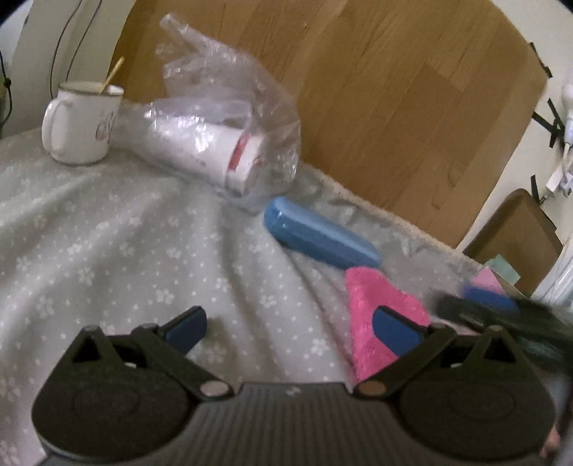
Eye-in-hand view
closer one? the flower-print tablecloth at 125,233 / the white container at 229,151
The flower-print tablecloth

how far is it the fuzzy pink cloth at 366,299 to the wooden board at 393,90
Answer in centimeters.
31.0 centimeters

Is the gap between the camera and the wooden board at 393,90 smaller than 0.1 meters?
No

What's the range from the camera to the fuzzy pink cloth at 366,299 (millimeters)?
215 millimeters

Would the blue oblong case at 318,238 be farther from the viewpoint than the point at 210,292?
Yes

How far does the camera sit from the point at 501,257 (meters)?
0.439 meters

